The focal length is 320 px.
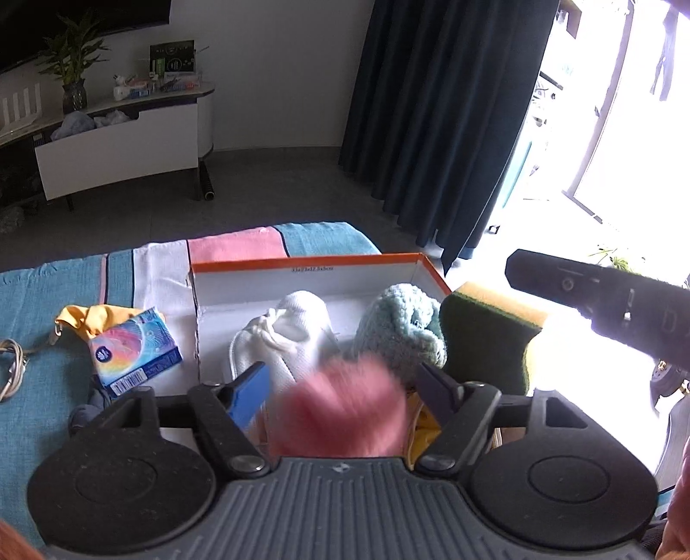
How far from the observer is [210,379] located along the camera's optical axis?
218 mm

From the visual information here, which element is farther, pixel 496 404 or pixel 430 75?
pixel 430 75

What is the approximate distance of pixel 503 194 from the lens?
106.0cm

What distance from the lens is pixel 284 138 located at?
1379mm

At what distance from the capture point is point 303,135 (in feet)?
4.680

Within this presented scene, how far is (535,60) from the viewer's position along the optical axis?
0.548 metres

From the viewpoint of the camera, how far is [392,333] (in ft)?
0.690

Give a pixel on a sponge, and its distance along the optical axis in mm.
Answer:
(487, 340), 178 mm

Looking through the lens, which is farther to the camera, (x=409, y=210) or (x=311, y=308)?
(x=409, y=210)

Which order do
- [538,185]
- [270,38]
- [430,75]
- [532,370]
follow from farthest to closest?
[538,185] > [270,38] > [430,75] > [532,370]

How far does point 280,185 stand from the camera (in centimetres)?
126.5

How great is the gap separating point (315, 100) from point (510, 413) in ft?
5.120

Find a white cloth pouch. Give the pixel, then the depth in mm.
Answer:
(285, 340), 208 mm

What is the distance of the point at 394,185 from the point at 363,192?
0.727 ft

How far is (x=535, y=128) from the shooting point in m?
0.887

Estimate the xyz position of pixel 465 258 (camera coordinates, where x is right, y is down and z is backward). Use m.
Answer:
(0.414, -0.125, -1.044)

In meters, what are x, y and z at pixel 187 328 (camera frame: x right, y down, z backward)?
(-0.136, 0.029, -0.254)

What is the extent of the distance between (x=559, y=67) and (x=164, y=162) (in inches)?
74.94

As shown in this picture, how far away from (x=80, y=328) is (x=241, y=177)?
1.203 meters

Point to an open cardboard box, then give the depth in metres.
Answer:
[301, 260], 0.273 metres
